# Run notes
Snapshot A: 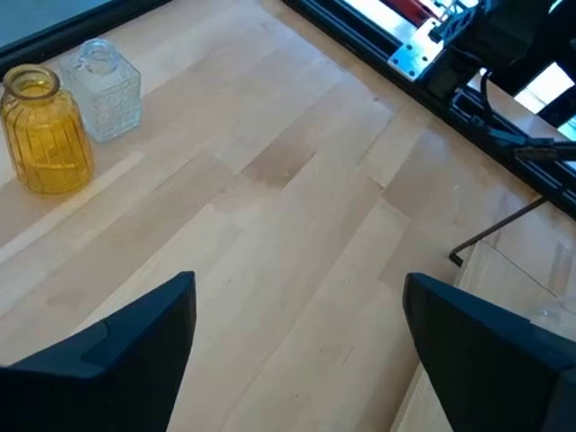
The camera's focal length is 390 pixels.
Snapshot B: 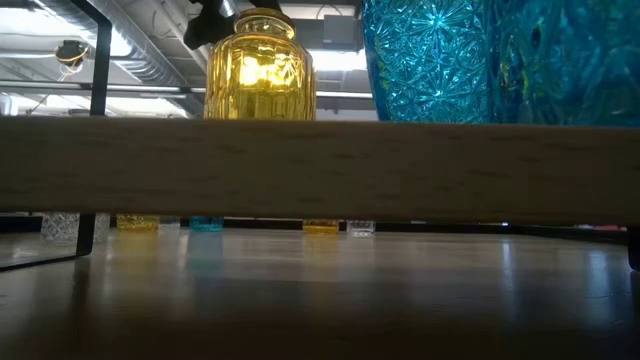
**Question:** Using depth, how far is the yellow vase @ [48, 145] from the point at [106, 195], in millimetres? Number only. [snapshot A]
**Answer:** 76

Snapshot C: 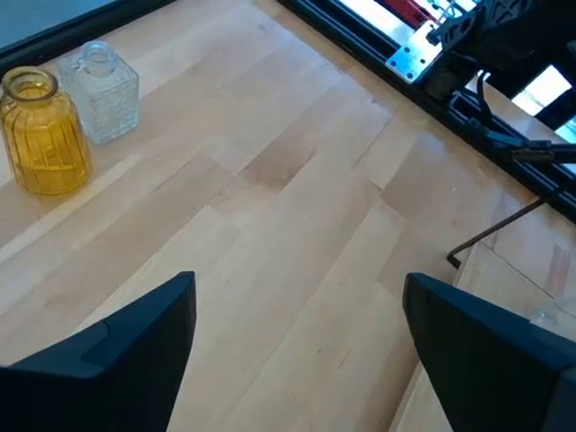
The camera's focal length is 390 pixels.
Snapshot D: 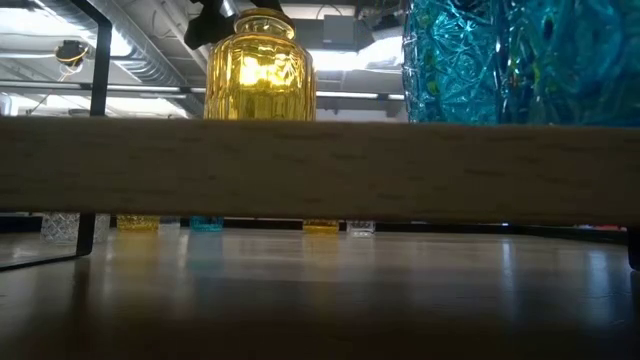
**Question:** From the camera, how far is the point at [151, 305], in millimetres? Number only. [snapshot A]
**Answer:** 80

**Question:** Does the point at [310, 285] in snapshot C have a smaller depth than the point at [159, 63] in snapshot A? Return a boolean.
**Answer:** True

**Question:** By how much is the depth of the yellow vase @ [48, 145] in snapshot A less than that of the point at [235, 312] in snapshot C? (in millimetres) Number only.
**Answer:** 57

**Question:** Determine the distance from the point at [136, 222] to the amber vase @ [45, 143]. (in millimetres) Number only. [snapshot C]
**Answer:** 104

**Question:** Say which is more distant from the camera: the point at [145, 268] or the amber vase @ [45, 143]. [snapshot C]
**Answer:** point at [145, 268]

